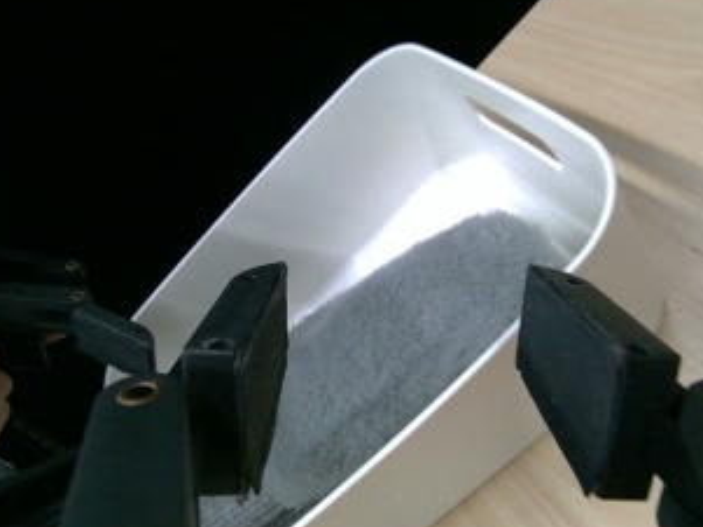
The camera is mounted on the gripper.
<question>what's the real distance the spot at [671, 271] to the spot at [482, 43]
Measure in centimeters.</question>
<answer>approx 89.5 centimeters</answer>
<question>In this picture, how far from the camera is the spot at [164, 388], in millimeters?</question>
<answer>Depth: 70 millimeters.</answer>
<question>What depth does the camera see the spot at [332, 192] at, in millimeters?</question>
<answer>It's 332 millimeters away.</answer>
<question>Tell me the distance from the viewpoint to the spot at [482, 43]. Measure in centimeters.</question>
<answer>It's 99.4 centimeters away.</answer>
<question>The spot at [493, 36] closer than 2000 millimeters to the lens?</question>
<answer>Yes</answer>
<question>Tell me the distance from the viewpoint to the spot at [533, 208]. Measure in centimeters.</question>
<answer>I'd estimate 28.5 centimeters.</answer>
